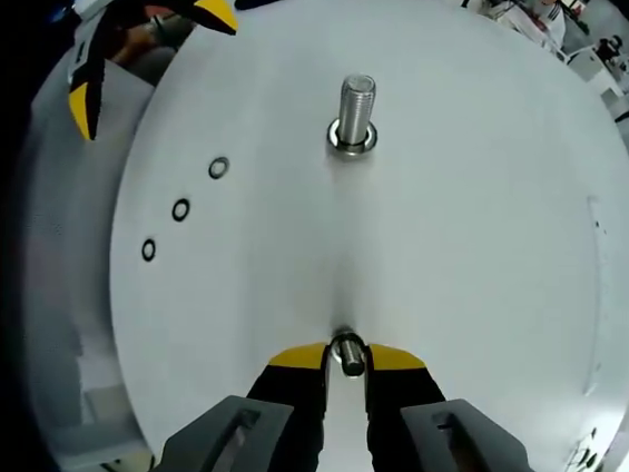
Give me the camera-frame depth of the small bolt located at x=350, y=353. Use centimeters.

Around 11.7 cm

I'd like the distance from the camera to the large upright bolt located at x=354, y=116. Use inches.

Around 4.8 in

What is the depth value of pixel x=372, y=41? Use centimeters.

Around 19.6 cm

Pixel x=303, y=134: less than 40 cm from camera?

Yes

